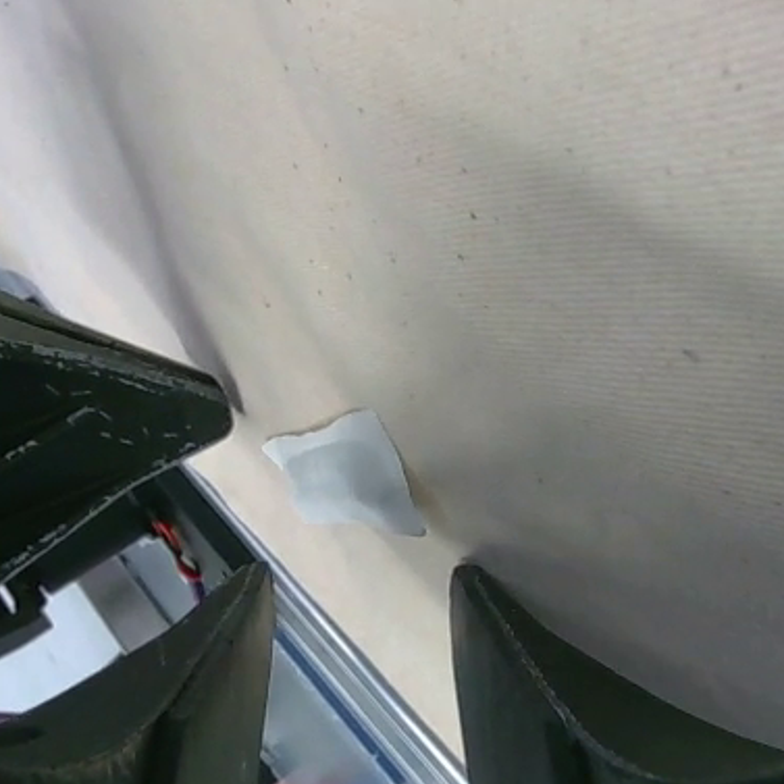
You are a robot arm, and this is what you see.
Forward gap along the gripper's axis between gripper tips and the small white translucent scrap at x=344, y=473, in centimeters?
Answer: 2.5 centimeters.
